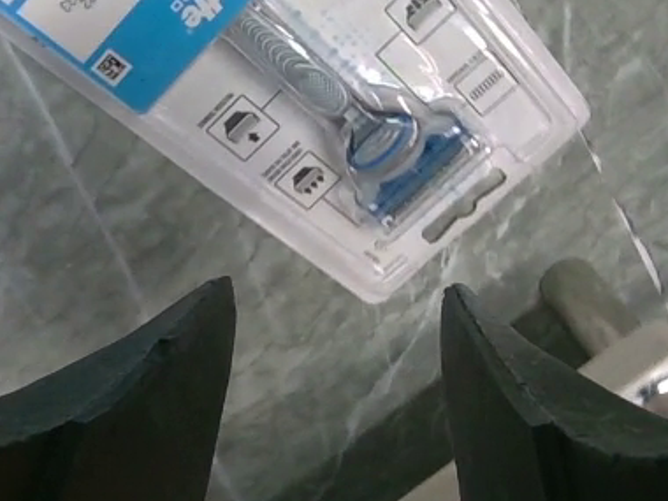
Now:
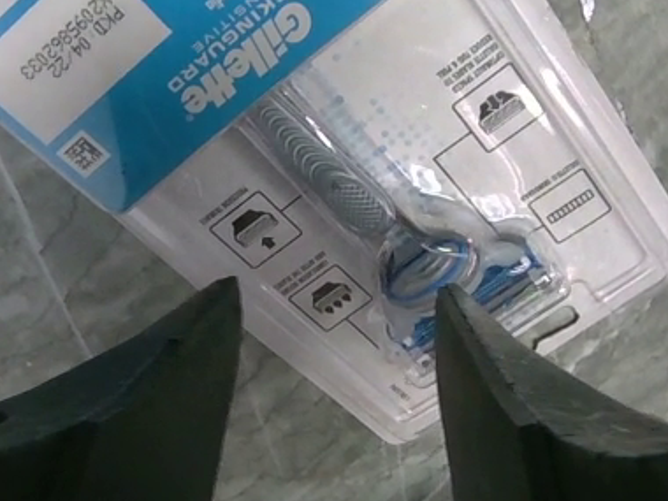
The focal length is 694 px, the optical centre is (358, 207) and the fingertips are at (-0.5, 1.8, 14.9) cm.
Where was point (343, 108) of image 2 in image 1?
[301, 19]
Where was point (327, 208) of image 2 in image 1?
[299, 95]
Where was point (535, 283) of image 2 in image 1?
[466, 146]
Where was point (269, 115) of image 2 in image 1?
[248, 24]
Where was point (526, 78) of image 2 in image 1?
out of view
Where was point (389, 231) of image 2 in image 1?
[348, 112]
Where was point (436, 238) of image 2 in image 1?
[385, 112]
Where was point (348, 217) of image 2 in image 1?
[316, 100]
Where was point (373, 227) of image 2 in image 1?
[336, 108]
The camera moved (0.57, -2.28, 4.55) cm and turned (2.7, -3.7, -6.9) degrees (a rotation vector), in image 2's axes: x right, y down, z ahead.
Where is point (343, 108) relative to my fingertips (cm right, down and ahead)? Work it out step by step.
Match in image 1: (301, 19)
Lens distortion: small
Without the rotation = (301, 19) rotated by (-2.7, 3.7, 6.9) degrees = (367, 51)
Parallax in y = 51 - 108 = -57 px
Pixels from centre = 51 - 207 = -156 px
Depth = (focal length * move down - pixels from centre * move ahead) / parallax = (694 * (-2.28) - (-156) * 4.55) / (-57) = (-1582.32 - (-709.8)) / (-57) = -872.52 / (-57) = 15.3 cm
Right of the camera = (x - centre x) * depth / focal length = (343 - 358) * 15.3 / 694 = -0.3 cm
Down from the camera = (y - centre y) * depth / focal length = (108 - 207) * 15.3 / 694 = -2.2 cm
Offset = (right, down, depth) - fingertips = (-0.3, -2.2, 15.3) - (-0.5, 1.8, 14.9) = (0.2, -4.0, 0.4) cm
Would closing now pinch that exact spot? no
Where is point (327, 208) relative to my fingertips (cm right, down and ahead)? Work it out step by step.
Match in image 1: (299, 95)
Lens distortion: small
Without the rotation = (299, 95) rotated by (-2.7, 3.7, 6.9) degrees = (356, 125)
Parallax in y = 125 - 208 = -83 px
Pixels from centre = 125 - 207 = -82 px
Depth = (focal length * move down - pixels from centre * move ahead) / parallax = (694 * (-2.28) - (-82) * 4.55) / (-83) = (-1582.32 - (-373.1)) / (-83) = -1209.22 / (-83) = 14.6 cm
Right of the camera = (x - centre x) * depth / focal length = (327 - 358) * 14.6 / 694 = -0.7 cm
Down from the camera = (y - centre y) * depth / focal length = (208 - 207) * 14.6 / 694 = 0.0 cm
Offset = (right, down, depth) - fingertips = (-0.7, 0.0, 14.6) - (-0.5, 1.8, 14.9) = (-0.2, -1.8, -0.3) cm
Would closing now pinch that exact spot? maybe
